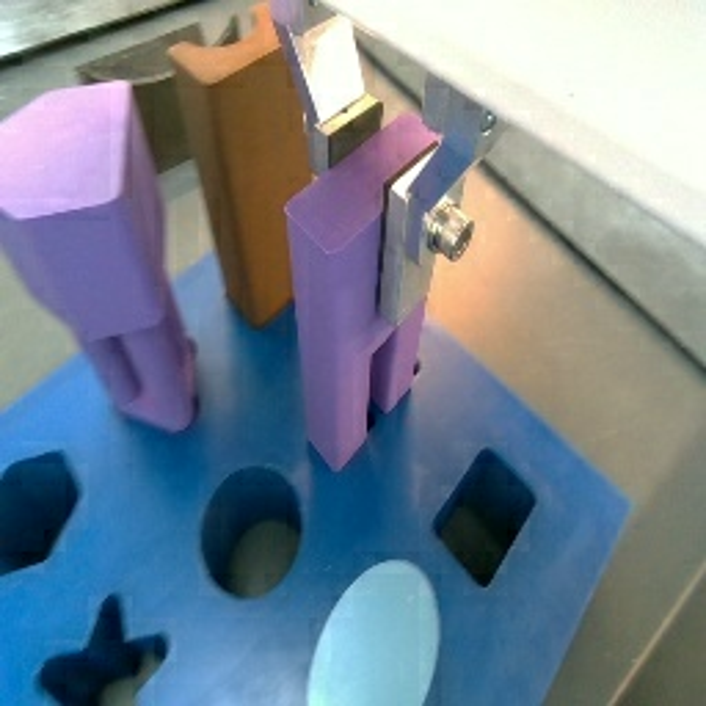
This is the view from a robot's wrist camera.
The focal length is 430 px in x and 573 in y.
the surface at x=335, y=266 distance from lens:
12.5 centimeters
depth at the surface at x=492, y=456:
20.0 centimeters
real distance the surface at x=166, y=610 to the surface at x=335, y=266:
12.1 centimeters
